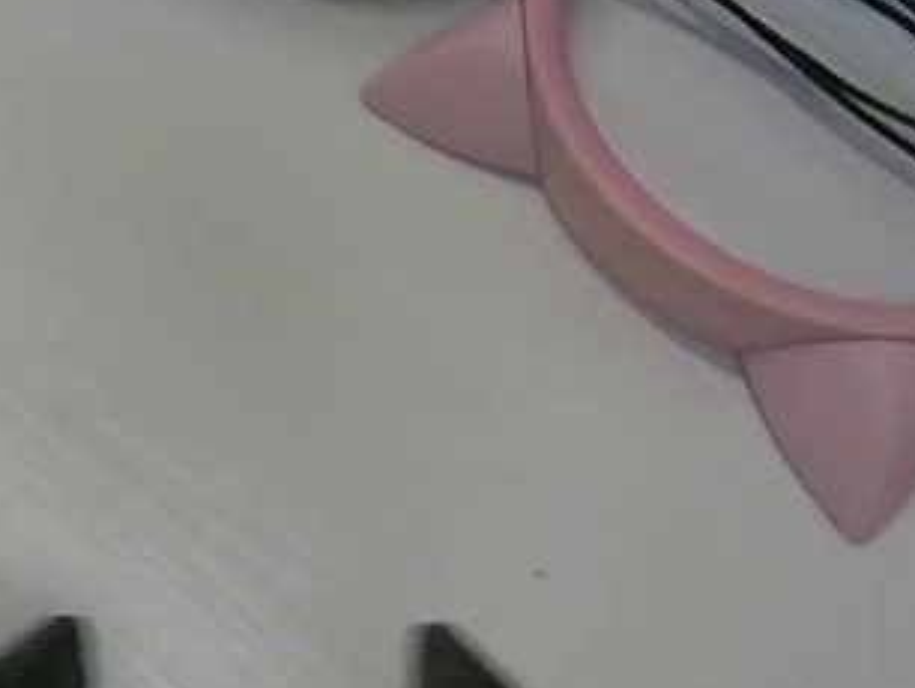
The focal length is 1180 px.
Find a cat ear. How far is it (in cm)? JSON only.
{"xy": [453, 91], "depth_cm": 30.1}
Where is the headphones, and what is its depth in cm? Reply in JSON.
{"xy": [856, 381], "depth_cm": 26.4}
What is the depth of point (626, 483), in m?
0.276
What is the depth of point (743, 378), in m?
0.287
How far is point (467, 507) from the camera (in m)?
0.272
